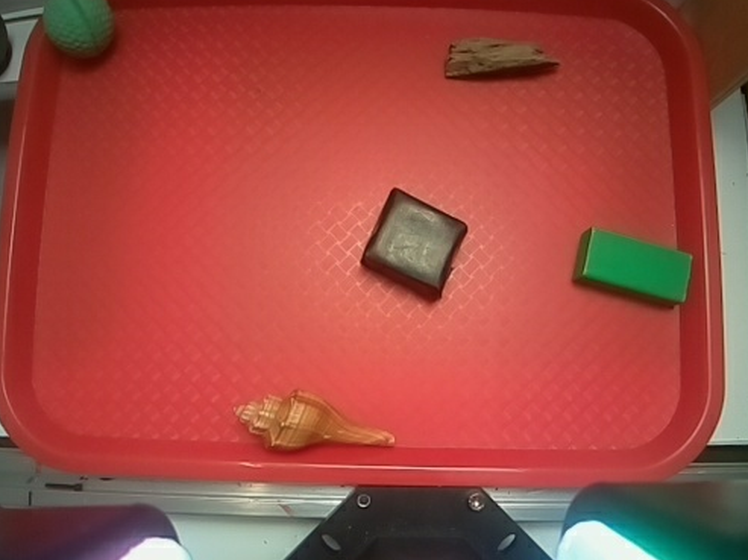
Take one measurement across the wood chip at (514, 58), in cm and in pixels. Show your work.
True size ≈ 6.6 cm
Opposite edges: (446, 58), (554, 58)
Apparent size = 554 - 446 = 108 px
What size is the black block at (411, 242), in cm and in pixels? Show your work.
True size ≈ 4.5 cm
Opposite edges: (377, 225), (451, 263)
Apparent size = √((451 - 377)² + (263 - 225)²) = 83 px
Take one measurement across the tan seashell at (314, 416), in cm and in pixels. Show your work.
True size ≈ 2.6 cm
Opposite edges: (313, 397), (316, 445)
Apparent size = √((316 - 313)² + (445 - 397)²) = 48 px
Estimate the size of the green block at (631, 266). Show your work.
True size ≈ 6.4 cm
Opposite edges: (579, 253), (689, 281)
Apparent size = √((689 - 579)² + (281 - 253)²) = 114 px
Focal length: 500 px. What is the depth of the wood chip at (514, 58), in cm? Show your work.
Distance from the camera = focal length · true size / apparent size = 500 · 6.6 / 108 = 30.6 cm
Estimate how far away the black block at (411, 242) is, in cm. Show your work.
Distance from the camera = focal length · true size / apparent size = 500 · 4.5 / 83 = 27.1 cm
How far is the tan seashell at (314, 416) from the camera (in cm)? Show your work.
Distance from the camera = focal length · true size / apparent size = 500 · 2.6 / 48 = 27.1 cm
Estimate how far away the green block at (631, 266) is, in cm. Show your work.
Distance from the camera = focal length · true size / apparent size = 500 · 6.4 / 114 = 28.1 cm
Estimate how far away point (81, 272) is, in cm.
28.9
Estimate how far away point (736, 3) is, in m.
0.240
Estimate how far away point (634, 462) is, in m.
0.264
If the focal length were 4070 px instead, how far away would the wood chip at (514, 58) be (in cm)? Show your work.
Distance from the camera = focal length · true size / apparent size = 4070 · 6.6 / 108 = 248.7 cm
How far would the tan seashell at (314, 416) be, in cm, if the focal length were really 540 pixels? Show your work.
Distance from the camera = focal length · true size / apparent size = 540 · 2.6 / 48 = 29.2 cm
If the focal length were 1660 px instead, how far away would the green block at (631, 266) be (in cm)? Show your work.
Distance from the camera = focal length · true size / apparent size = 1660 · 6.4 / 114 = 93.2 cm
